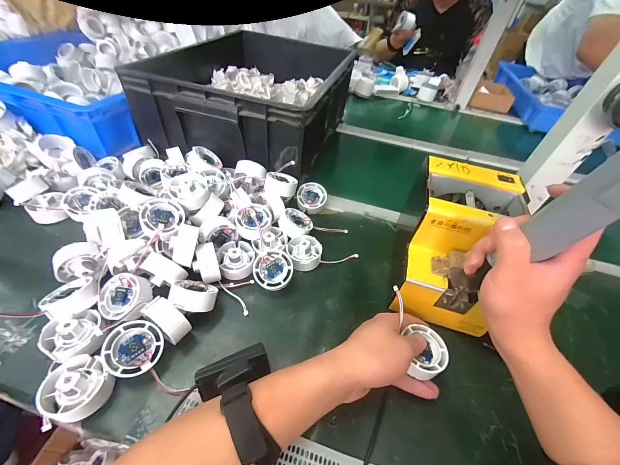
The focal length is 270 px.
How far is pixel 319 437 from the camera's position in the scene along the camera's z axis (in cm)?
26.5

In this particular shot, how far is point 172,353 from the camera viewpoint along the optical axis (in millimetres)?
312

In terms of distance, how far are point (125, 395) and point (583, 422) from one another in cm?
40.0

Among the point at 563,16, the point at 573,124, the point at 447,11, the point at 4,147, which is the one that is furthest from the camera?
the point at 447,11

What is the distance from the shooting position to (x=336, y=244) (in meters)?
0.45

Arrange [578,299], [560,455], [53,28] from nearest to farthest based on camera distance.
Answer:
[560,455]
[578,299]
[53,28]

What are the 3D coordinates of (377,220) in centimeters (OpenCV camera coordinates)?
(12.3, -2.2, 49.3)

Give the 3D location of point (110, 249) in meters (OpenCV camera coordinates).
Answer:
(-0.252, 0.022, 0.343)

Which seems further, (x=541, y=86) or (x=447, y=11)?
(x=447, y=11)

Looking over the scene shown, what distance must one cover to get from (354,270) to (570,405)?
255 millimetres

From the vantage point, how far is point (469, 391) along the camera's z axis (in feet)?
1.02

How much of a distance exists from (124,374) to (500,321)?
36.1cm

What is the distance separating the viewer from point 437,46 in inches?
55.14

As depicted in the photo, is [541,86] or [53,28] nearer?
[53,28]

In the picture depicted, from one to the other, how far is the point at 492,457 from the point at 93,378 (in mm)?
409

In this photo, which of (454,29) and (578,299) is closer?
(578,299)

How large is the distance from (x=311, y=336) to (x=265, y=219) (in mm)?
184

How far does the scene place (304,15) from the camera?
86.6 cm

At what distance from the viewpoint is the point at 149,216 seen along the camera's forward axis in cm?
36.2

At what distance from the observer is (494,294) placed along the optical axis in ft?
0.77

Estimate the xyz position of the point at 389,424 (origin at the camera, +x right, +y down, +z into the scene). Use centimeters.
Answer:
(8.2, 20.1, 28.2)

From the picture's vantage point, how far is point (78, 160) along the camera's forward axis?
1.573 ft

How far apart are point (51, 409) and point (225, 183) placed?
0.34 meters
